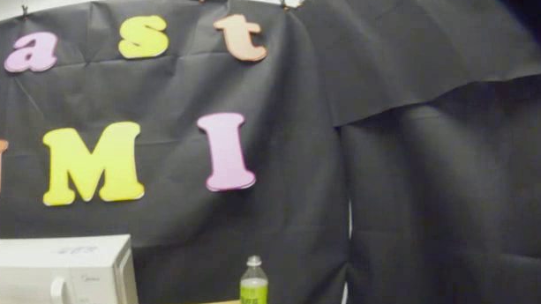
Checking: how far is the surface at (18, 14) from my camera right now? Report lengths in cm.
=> 77.0 centimetres.
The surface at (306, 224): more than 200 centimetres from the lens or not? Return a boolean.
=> False
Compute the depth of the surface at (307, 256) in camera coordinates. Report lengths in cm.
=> 93.9 centimetres.
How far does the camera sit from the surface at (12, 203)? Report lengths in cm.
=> 60.9 centimetres.
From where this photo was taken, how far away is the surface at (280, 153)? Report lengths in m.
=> 1.011 metres.
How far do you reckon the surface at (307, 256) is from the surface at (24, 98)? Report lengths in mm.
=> 1210 millimetres.
